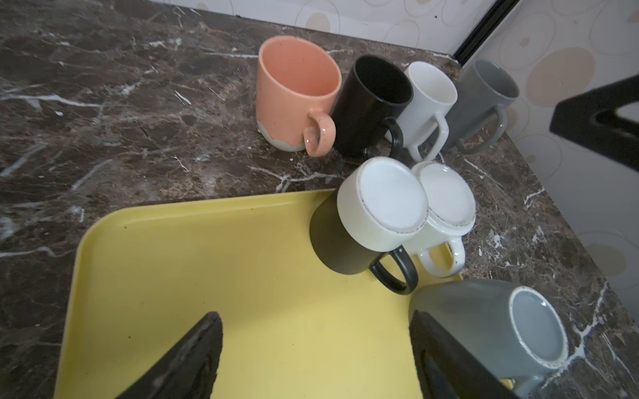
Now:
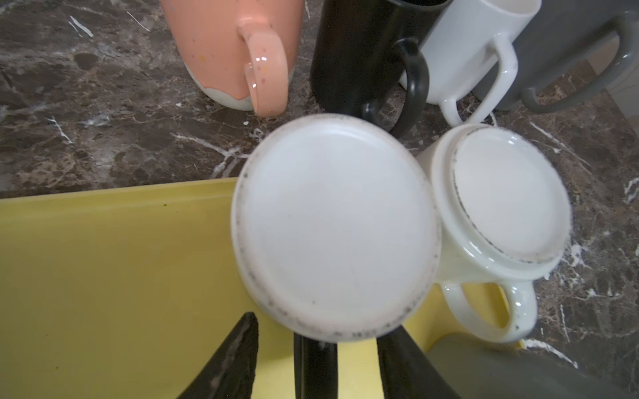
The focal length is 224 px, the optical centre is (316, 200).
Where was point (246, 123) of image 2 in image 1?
[291, 159]
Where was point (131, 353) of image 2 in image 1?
[244, 295]
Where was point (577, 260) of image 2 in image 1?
[498, 244]
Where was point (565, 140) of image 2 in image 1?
[486, 170]
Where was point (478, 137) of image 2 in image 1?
[429, 168]
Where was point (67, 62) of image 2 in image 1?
[178, 120]
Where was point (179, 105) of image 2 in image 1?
[249, 148]
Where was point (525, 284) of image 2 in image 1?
[457, 238]
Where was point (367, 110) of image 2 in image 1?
[366, 152]
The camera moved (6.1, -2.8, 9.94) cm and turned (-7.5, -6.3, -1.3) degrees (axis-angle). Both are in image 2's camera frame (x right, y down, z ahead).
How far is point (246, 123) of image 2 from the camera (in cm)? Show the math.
Same point in image 1: (291, 159)
Lens distortion: small
Corrected for the turn = (291, 159) rotated by (7.5, 6.3, 1.3) degrees = (317, 128)
Shift in x = 317 - 246 = 71 px
Pixels from centre = 317 - 316 = 1 px
Depth = (focal length * move right - pixels from centre * move ahead) / shift = (224 * 6.1 - 1 * 9.94) / 71 = (1366.4 - 9.94) / 71 = 1356.46 / 71 = 19.1 cm
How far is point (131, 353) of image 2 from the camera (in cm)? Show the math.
Same point in image 1: (244, 295)
Lens distortion: small, but non-square pixels can throw off triangulation
Estimated depth ≈ 12.8 cm
